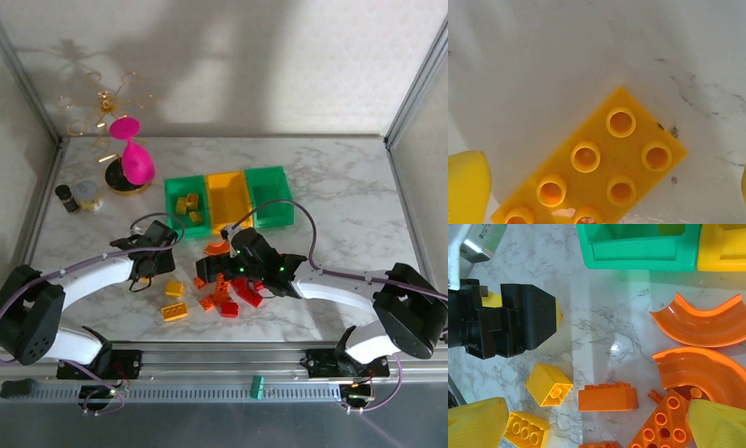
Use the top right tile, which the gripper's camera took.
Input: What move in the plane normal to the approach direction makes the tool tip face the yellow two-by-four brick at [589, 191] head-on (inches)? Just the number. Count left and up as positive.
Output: (0.4, -0.7)
